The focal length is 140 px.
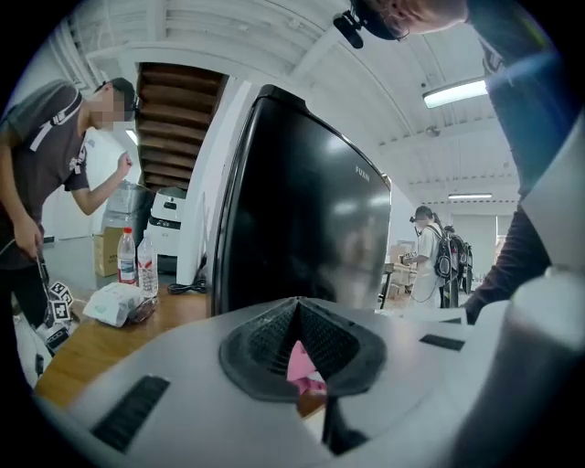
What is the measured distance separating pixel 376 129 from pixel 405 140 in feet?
1.759

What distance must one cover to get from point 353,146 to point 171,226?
6.382ft

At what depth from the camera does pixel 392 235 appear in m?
4.762

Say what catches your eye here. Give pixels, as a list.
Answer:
- fridge (301,219)

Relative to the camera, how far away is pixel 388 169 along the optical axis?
245.5 centimetres

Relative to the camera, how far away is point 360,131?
1790 mm

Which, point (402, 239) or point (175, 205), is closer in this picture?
point (175, 205)

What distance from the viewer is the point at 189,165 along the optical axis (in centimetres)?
190.6

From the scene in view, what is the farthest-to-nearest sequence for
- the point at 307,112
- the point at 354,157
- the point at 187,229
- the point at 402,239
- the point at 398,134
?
1. the point at 402,239
2. the point at 398,134
3. the point at 187,229
4. the point at 354,157
5. the point at 307,112

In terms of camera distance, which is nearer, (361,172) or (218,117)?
(361,172)

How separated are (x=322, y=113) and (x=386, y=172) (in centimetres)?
198.7

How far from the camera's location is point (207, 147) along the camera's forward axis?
970mm

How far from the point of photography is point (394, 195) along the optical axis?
471.0 centimetres

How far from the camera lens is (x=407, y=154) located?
205.7 cm

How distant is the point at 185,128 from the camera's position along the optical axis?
1454 millimetres

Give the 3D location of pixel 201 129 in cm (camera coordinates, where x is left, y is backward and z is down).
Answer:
(141.6, -157.5, -155.1)

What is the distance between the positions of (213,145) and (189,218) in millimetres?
661

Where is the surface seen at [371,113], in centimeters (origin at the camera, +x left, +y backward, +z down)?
(-111.3, -148.6, -170.8)
